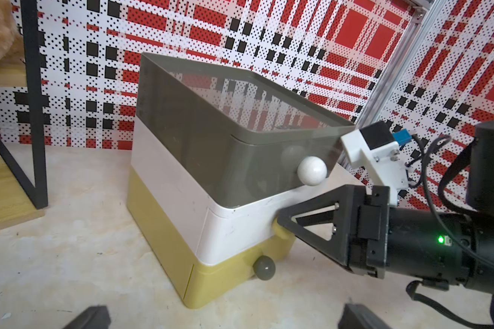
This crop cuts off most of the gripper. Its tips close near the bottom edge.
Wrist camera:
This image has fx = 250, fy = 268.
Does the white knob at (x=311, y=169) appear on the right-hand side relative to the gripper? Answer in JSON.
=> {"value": true}
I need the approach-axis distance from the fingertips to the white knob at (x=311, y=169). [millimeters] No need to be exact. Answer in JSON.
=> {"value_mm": 163}
